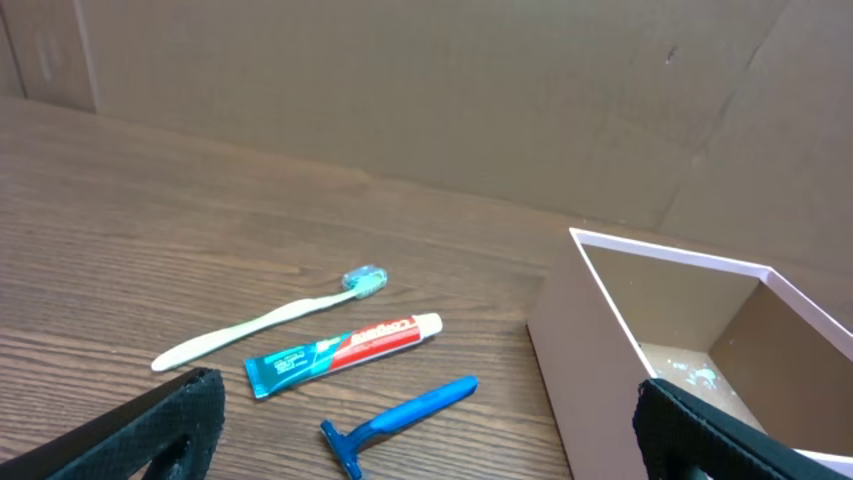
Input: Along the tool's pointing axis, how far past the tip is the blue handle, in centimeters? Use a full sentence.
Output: Looking down the gripper's axis, the fingertips are behind the blue handle by 14.8 centimetres.
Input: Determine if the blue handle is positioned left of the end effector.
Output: No
